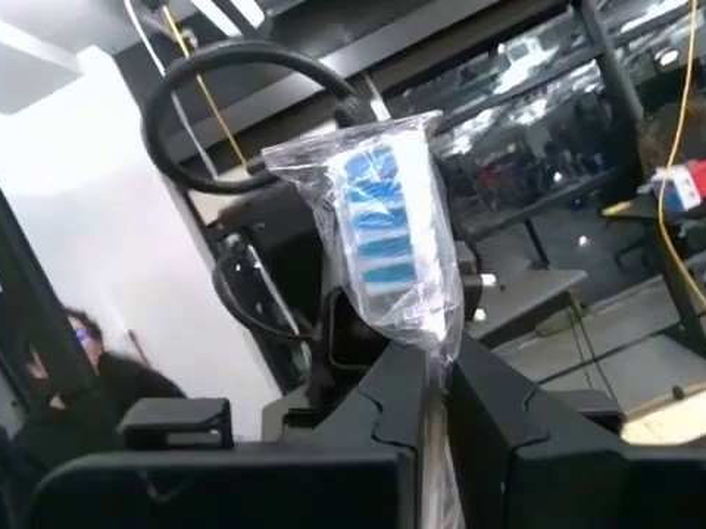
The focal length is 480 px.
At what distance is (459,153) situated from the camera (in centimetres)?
344.4

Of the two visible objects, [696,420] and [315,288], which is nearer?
[315,288]

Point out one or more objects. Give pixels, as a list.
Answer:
- wrapped toothbrush (383, 243)

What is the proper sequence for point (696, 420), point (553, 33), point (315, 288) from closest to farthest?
point (315, 288)
point (696, 420)
point (553, 33)

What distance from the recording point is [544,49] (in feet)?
10.63

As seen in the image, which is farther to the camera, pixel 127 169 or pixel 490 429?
pixel 127 169

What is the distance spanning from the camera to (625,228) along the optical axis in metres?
3.32

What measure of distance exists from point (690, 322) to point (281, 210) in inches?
102.90

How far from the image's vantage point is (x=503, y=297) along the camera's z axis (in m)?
1.06

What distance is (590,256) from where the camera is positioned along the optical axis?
11.084 feet

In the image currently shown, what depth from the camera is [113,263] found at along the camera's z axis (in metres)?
3.54

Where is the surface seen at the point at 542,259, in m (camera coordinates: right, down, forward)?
(1.403, -0.039, 3.420)

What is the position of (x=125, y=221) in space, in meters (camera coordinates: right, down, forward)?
(-1.639, -0.316, 3.574)

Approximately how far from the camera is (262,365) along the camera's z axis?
370.2 centimetres

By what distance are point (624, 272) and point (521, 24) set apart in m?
1.93

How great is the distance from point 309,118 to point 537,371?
7.617 feet

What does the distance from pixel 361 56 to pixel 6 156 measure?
8.275 feet

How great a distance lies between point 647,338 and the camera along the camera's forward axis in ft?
8.40
